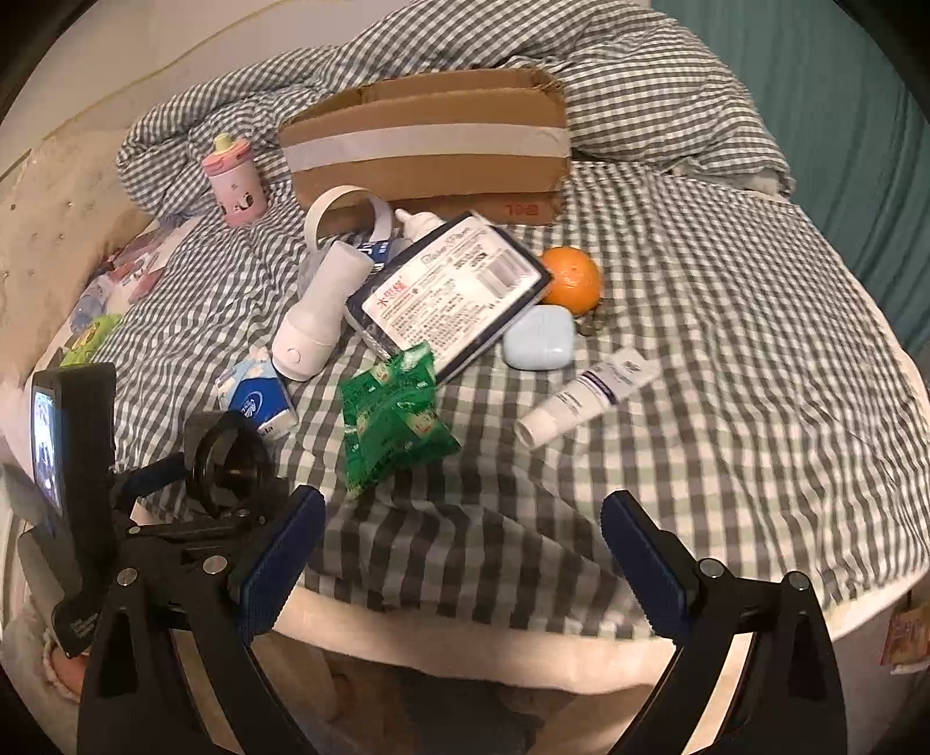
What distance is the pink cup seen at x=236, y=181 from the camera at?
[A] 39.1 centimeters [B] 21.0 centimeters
A
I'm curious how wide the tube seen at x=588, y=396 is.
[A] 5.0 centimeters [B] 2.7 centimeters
B
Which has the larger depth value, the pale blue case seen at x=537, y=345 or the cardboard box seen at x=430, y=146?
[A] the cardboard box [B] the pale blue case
A
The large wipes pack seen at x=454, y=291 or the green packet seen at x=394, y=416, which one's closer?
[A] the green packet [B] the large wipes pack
A
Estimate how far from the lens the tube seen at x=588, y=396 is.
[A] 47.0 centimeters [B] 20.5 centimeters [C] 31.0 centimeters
B
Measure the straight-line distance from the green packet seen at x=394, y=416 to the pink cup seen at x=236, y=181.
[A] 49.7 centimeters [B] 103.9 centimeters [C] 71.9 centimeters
A
